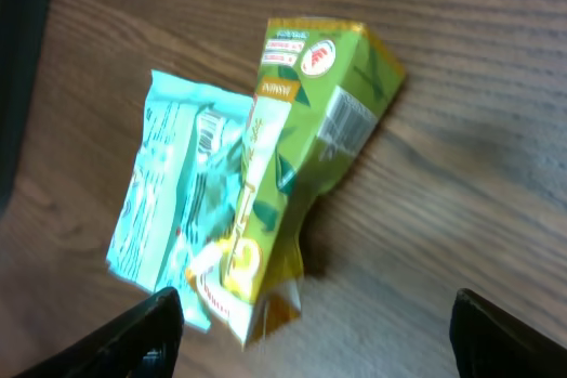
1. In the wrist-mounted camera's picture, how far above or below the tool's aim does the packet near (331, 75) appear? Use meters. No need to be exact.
0.05m up
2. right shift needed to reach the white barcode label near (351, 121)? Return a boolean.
True
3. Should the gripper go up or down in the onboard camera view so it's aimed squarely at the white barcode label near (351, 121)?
Up
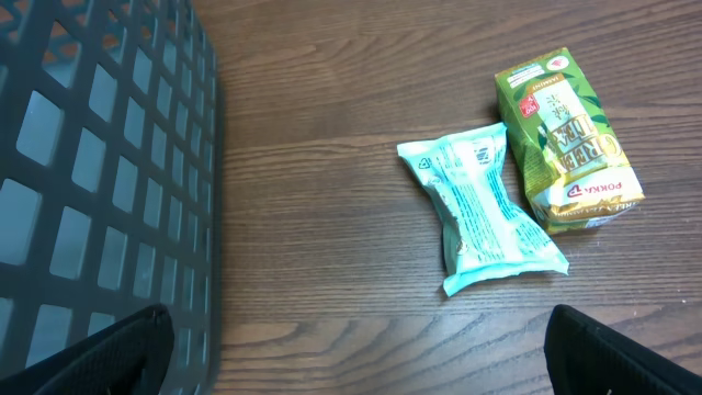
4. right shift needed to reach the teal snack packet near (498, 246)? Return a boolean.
True
